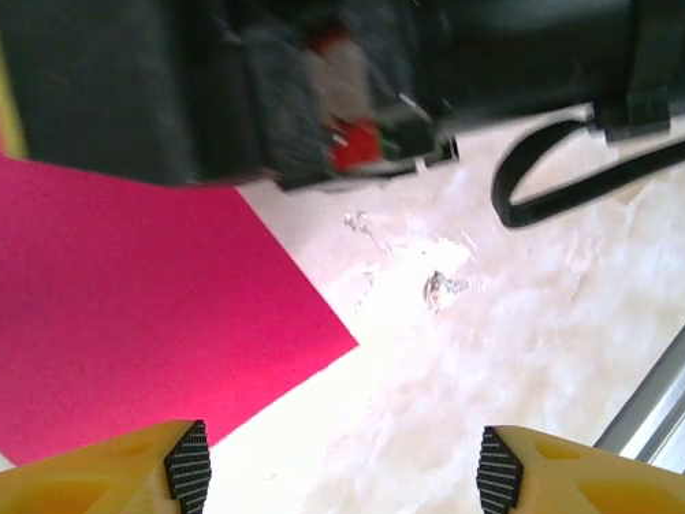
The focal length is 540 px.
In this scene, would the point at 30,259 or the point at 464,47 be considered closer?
the point at 464,47

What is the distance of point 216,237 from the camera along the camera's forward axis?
0.543 ft

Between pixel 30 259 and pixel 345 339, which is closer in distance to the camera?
pixel 30 259

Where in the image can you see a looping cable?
[624,167]

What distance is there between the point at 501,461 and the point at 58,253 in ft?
0.42

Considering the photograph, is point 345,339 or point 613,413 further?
point 613,413

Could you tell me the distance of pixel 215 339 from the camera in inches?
6.58

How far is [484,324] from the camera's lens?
20.4cm

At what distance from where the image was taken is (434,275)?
194 millimetres

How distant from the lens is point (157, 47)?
8.4 centimetres

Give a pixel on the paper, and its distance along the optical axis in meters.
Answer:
[90, 291], 0.153 meters

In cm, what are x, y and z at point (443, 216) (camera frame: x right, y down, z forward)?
(3.6, -1.5, 19.4)

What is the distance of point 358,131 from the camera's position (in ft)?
0.25

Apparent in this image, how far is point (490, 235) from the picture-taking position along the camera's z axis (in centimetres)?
20.2

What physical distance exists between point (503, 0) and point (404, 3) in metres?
0.02

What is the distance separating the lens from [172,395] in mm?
163

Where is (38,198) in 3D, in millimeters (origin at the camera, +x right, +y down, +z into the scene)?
(-84, -16, 147)

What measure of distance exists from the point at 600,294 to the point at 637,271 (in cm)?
2.3

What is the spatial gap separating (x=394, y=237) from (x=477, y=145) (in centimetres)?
4.8
